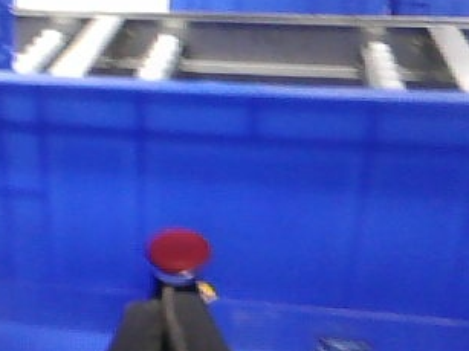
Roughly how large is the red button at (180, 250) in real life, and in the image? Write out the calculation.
Real size ~ 3.5 cm
Edge pixels: (148, 250), (210, 250)
Apparent size = 210 - 148 = 62 px
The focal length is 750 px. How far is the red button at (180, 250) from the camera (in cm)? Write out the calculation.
Distance = focal length * real size / apparent size = 750 * 3.5 / 62 = 42.3 cm
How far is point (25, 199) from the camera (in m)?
0.484
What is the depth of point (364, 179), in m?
0.438
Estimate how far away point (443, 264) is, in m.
0.454
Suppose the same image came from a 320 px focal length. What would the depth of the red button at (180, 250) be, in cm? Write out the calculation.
Distance = focal length * real size / apparent size = 320 * 3.5 / 62 = 18.1 cm
